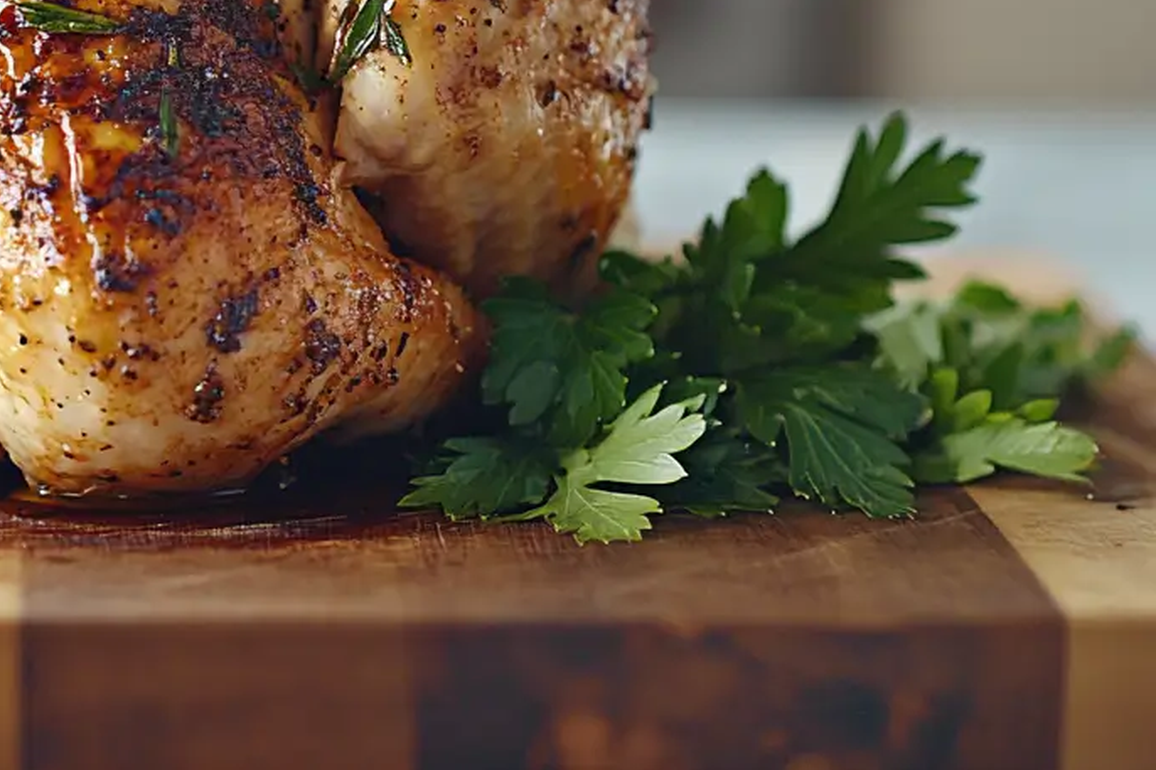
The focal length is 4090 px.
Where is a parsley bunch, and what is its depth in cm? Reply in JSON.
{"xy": [769, 366], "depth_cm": 75.0}
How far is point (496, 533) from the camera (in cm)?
69.9
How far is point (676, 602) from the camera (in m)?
0.660
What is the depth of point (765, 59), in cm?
156.1
